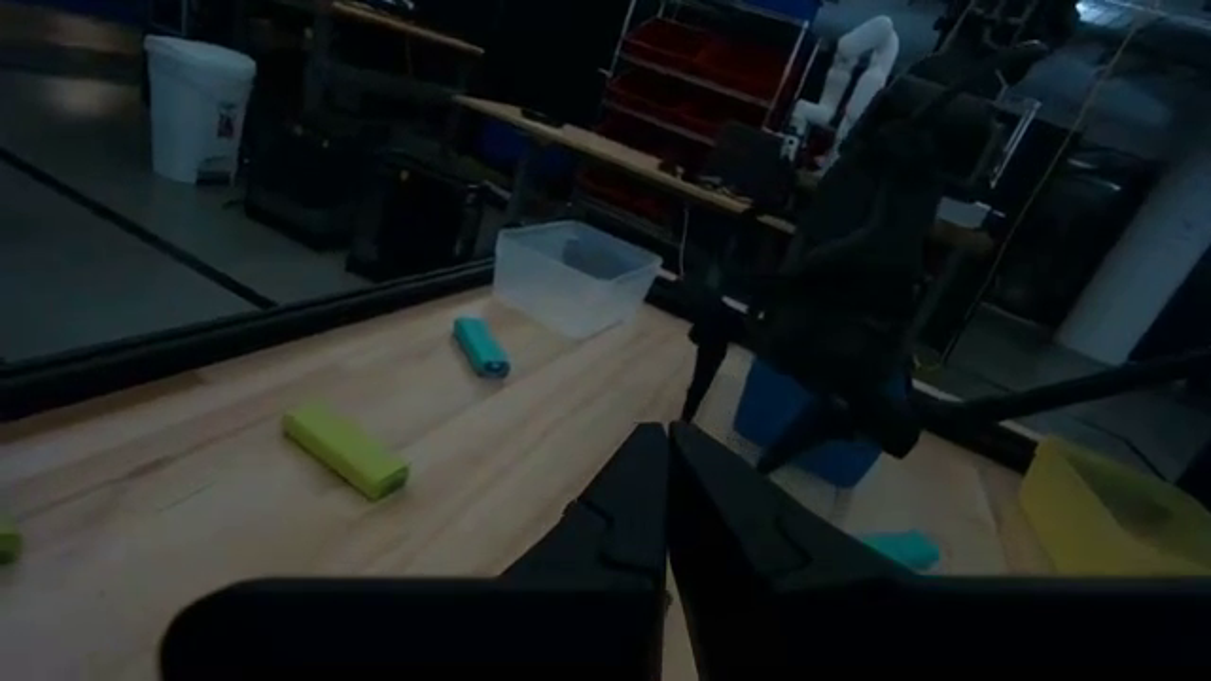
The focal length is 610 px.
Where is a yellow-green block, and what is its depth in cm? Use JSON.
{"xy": [322, 432], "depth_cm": 33.4}
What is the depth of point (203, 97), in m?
2.787
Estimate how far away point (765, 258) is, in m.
2.963
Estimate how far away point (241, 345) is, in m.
0.399
